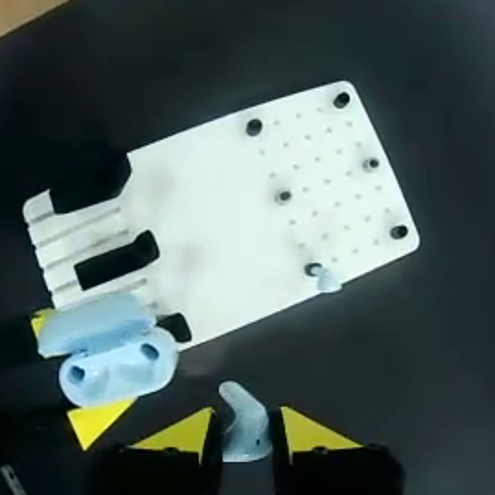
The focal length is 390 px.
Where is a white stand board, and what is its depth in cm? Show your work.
Position in the image: (249, 195)
Edges: (182, 133), (257, 321)
Apparent size = sqrt((257 - 182)^2 + (321 - 133)^2) = 202 px
Real size: about 15.8 cm
Depth = focal length * real size / apparent size = 390 * 15.8 / 202 = 30.5 cm
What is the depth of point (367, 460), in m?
0.090
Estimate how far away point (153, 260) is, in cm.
26.3
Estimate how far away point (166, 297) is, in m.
0.287
